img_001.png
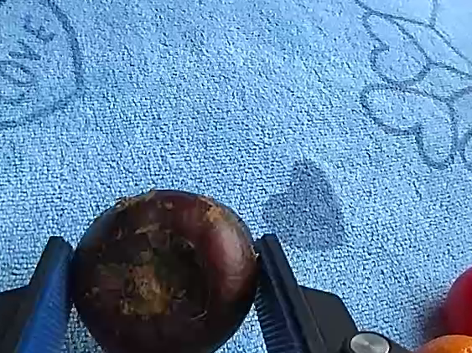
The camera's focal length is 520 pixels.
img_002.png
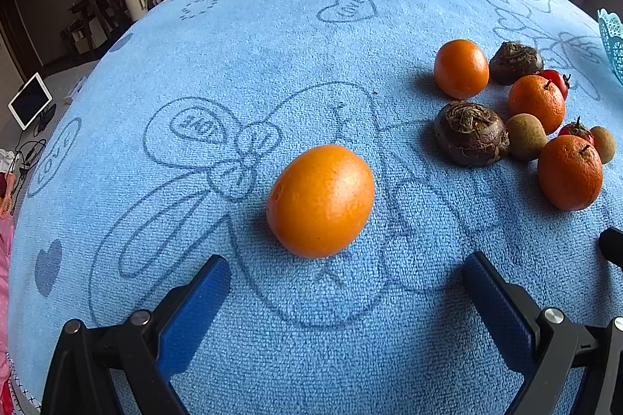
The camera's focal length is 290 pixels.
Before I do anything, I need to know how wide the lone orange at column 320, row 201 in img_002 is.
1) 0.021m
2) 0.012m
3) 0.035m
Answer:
3
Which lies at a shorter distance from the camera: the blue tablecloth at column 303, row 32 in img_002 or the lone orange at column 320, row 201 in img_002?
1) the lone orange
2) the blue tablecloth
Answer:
1
